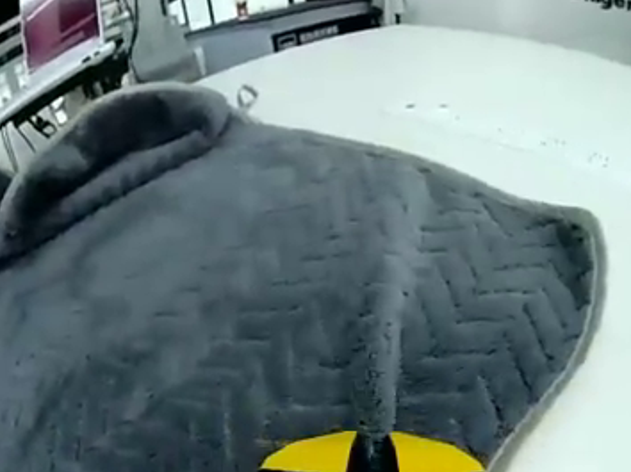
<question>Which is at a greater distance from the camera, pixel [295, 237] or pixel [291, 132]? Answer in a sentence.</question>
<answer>Comparing how far pixel [295, 237] and pixel [291, 132] are from the camera, the farther is pixel [291, 132].</answer>
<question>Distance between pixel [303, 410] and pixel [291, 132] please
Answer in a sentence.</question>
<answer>Pixel [303, 410] and pixel [291, 132] are 24.4 cm apart.</answer>
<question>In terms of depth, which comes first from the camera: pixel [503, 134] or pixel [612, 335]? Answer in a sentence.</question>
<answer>Pixel [503, 134] and pixel [612, 335] differ in depth, and the closer of them is pixel [612, 335].</answer>
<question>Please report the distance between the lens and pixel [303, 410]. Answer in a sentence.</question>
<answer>Pixel [303, 410] sits 12.4 cm from the camera.</answer>
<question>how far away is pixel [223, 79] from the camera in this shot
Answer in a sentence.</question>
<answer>Pixel [223, 79] has a depth from the camera of 61.7 cm.</answer>
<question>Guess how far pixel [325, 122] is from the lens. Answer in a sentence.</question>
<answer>The picture puts pixel [325, 122] at a depth of 34.9 cm.</answer>
